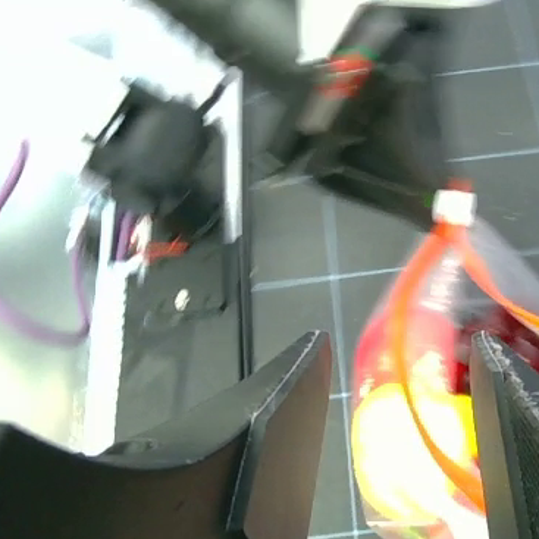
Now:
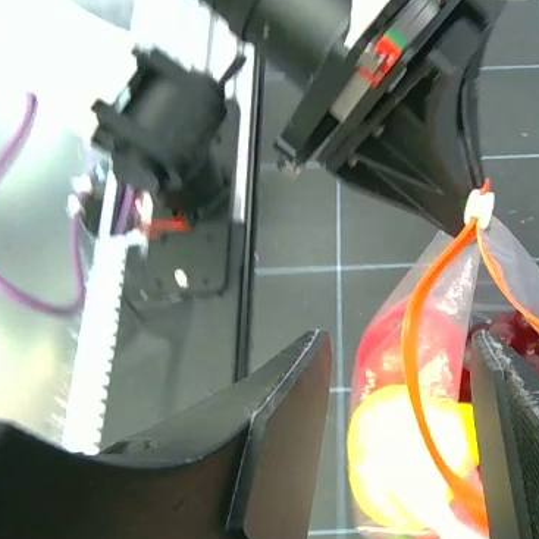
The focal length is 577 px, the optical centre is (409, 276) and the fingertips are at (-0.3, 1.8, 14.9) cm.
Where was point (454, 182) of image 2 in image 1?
[431, 184]
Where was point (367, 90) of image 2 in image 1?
[345, 103]
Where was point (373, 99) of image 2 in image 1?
[351, 111]
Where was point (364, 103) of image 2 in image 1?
[343, 115]
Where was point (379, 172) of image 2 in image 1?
[360, 179]
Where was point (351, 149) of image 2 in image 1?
[334, 159]
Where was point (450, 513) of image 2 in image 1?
[454, 503]
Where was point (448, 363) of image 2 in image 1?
[441, 358]
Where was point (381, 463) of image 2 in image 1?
[384, 456]
